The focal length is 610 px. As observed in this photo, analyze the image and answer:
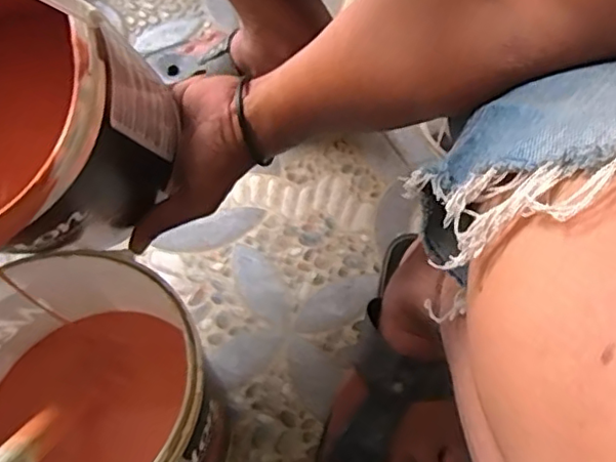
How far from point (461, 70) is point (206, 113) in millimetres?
235

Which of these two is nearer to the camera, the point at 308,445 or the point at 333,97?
the point at 333,97

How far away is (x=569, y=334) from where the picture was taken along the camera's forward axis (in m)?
0.14

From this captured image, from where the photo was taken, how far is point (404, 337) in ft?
1.57

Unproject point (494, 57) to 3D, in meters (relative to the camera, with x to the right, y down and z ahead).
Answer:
(0.078, -0.073, 0.253)

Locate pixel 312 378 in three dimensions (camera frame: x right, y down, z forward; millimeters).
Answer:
(4, 132, 556)

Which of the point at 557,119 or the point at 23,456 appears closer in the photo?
the point at 557,119

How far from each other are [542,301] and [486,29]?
145 millimetres

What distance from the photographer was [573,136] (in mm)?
185

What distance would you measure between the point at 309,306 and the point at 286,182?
13.6cm

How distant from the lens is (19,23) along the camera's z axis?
0.45 m

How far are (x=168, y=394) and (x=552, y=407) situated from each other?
0.45m

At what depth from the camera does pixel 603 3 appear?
0.20 metres

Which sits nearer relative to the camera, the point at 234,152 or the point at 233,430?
the point at 234,152

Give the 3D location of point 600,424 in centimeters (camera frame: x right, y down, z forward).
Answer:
(5.6, 3.7, 11.6)

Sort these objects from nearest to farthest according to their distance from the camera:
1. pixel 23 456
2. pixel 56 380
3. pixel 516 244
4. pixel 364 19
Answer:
pixel 516 244, pixel 364 19, pixel 23 456, pixel 56 380

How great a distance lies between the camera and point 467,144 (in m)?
0.24

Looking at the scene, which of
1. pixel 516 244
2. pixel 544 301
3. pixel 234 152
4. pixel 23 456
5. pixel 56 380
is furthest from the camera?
pixel 56 380

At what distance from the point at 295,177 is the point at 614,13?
1.514 ft

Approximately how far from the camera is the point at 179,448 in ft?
1.18

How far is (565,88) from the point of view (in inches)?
8.53

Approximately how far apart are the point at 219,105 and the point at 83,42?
0.494ft

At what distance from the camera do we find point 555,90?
0.22 meters
